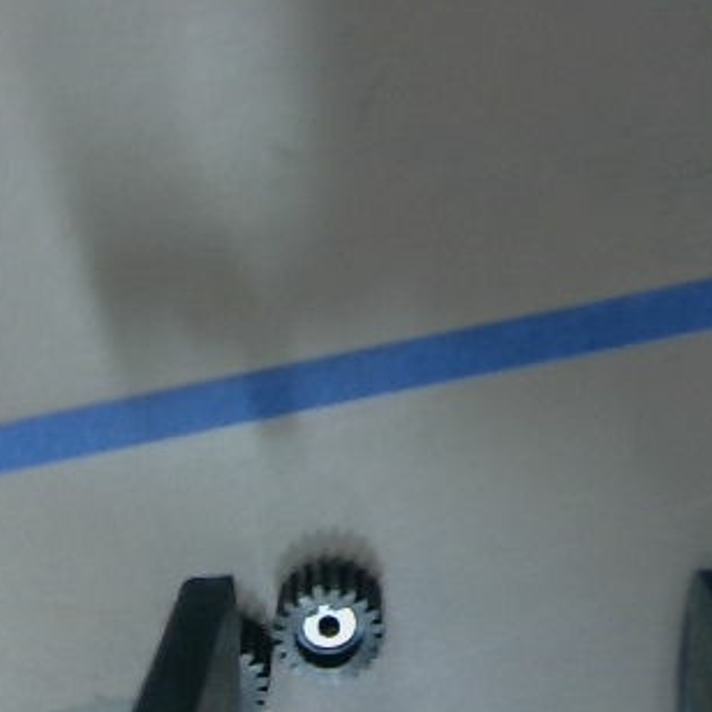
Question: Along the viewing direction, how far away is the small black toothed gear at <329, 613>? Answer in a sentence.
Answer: Looking through the camera, the small black toothed gear at <329, 613> is about 21.1 centimeters away.

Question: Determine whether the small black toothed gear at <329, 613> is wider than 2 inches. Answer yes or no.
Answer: No.

